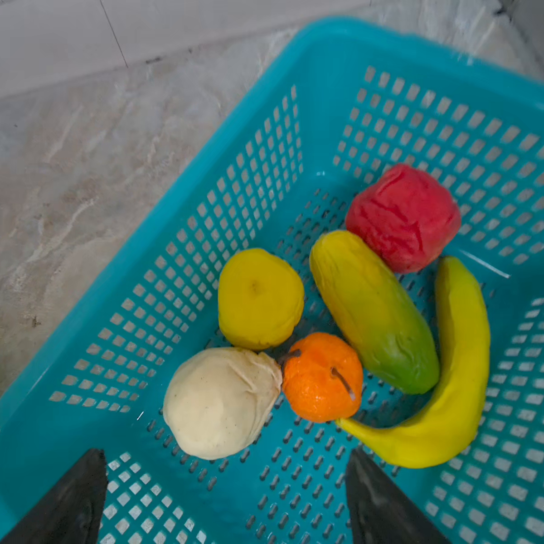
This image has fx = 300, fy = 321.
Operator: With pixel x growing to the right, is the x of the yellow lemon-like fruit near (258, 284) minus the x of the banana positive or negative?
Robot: negative
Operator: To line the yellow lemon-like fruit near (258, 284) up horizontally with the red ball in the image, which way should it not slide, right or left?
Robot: left
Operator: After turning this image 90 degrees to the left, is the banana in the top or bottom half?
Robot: top
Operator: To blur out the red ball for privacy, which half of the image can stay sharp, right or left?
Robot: left
